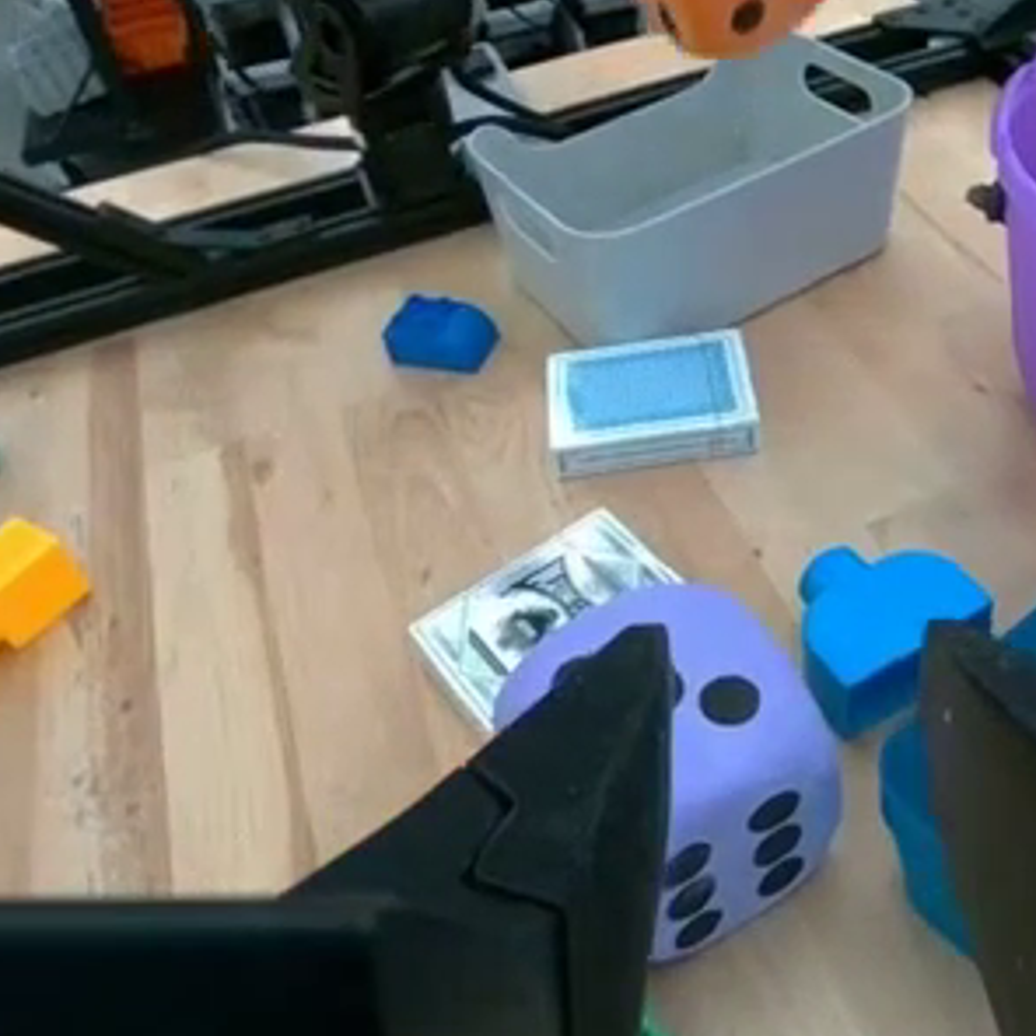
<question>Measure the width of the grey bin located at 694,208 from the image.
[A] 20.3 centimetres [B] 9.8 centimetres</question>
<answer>[A] 20.3 centimetres</answer>
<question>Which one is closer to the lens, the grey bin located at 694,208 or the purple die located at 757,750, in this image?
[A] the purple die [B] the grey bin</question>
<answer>[A] the purple die</answer>
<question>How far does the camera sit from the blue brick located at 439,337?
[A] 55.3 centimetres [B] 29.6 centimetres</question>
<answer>[A] 55.3 centimetres</answer>
